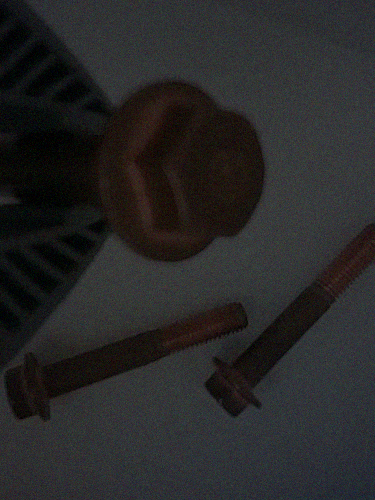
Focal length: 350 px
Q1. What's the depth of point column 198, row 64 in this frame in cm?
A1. 25 centimetres.

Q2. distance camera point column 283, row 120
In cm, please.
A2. 24 centimetres.

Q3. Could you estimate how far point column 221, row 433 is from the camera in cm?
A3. 26 centimetres.

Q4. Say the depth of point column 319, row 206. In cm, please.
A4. 24 centimetres.

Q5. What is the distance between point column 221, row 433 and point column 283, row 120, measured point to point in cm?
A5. 22 centimetres.

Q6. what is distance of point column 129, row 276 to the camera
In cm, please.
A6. 26 centimetres.

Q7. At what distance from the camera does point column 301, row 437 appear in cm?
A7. 25 centimetres.

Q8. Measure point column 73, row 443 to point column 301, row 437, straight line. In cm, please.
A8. 17 centimetres.

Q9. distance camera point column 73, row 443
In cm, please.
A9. 27 centimetres.

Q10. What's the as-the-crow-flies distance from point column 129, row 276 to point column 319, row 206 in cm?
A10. 14 centimetres.

